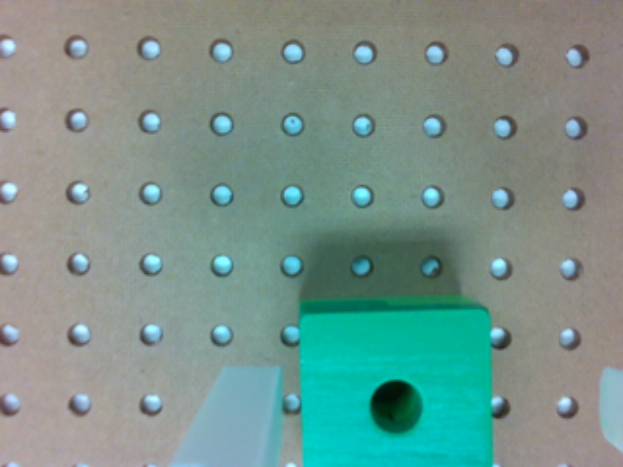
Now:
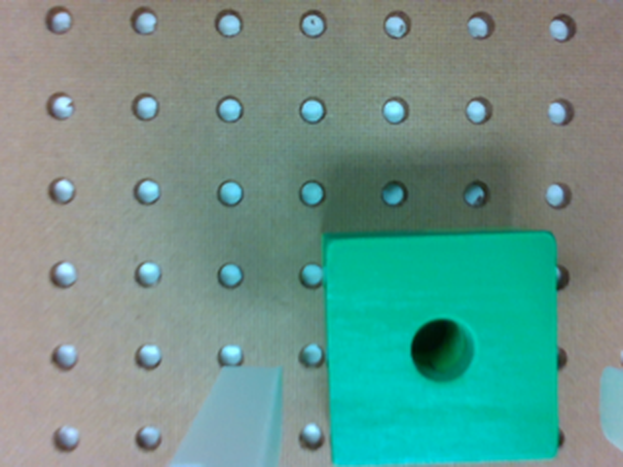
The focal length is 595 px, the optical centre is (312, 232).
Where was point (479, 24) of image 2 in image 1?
[434, 123]
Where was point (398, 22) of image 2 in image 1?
[365, 122]
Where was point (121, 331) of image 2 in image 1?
[128, 383]
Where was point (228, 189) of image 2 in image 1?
[220, 262]
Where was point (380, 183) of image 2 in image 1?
[350, 257]
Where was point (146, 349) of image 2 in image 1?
[149, 398]
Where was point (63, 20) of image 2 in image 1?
[80, 119]
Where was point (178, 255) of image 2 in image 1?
[177, 318]
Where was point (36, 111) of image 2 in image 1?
[57, 197]
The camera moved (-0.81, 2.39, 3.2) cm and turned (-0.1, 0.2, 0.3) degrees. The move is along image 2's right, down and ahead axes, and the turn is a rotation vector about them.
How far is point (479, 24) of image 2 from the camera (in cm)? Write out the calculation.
Match in image 1: (434, 123)
Lens distortion: small
Without the rotation = (434, 123) rotated by (0.1, -0.2, -0.3) degrees = (431, 121)
Shift in y = 121 - 24 = 97 px
Pixels from centre = 121 - 232 = -111 px
Depth = (focal length * move down - pixels from centre * move ahead) / shift = (595 * 2.39 - (-111) * 3.2) / 97 = (1422.05 - (-355.2)) / 97 = 1777.25 / 97 = 18.3 cm
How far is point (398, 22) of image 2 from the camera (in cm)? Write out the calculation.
Match in image 1: (365, 122)
Lens distortion: small
Without the rotation = (365, 122) rotated by (0.1, -0.2, -0.3) degrees = (362, 121)
Shift in y = 121 - 22 = 99 px
Pixels from centre = 121 - 232 = -111 px
Depth = (focal length * move down - pixels from centre * move ahead) / shift = (595 * 2.39 - (-111) * 3.2) / 99 = (1422.05 - (-355.2)) / 99 = 1777.25 / 99 = 18.0 cm
